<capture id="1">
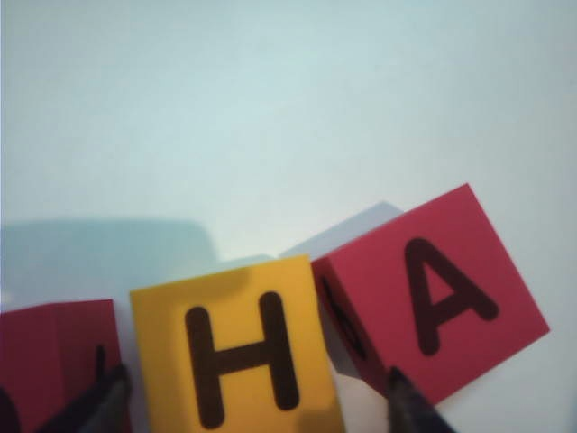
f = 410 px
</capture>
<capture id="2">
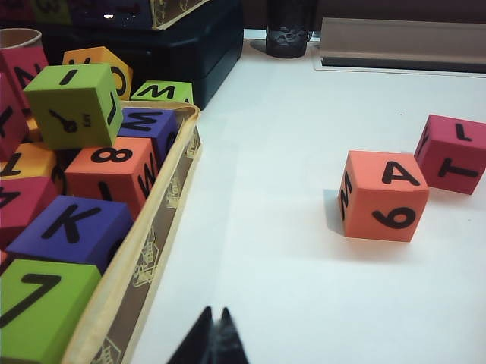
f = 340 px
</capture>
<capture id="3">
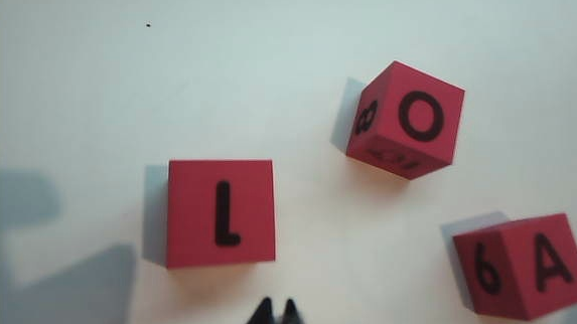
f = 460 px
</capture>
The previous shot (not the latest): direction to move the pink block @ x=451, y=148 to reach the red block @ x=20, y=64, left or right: left
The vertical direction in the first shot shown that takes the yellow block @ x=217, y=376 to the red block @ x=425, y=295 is up.
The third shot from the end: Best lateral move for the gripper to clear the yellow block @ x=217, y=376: right.
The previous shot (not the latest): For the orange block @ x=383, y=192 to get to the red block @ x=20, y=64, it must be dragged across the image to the left.
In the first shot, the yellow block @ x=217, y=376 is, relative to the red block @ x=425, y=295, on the left.
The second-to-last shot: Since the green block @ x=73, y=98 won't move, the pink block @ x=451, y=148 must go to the left in the image to meet it.
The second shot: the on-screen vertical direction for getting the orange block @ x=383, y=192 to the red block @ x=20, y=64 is up
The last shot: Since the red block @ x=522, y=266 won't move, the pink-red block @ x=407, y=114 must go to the right in the image to meet it.
